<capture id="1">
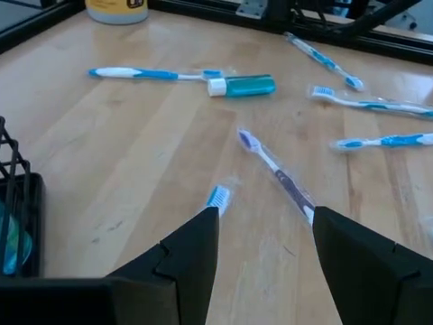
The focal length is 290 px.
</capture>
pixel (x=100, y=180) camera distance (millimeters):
285
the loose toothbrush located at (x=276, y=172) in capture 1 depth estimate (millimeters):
302
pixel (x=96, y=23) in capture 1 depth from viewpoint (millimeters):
537
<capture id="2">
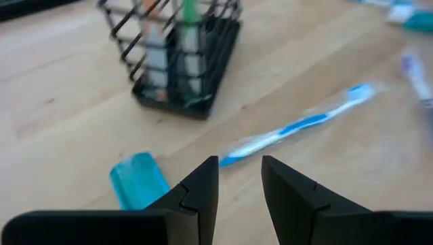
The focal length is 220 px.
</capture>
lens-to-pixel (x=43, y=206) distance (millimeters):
167
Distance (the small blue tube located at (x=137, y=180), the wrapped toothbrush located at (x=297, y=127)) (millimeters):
147
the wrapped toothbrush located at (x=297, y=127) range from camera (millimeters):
206
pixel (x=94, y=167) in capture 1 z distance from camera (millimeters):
297
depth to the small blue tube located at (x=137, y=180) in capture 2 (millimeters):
163
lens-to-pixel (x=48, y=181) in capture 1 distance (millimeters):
281
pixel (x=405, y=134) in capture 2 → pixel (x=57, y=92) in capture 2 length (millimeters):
353
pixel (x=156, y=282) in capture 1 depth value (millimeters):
58
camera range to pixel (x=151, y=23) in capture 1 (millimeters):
551
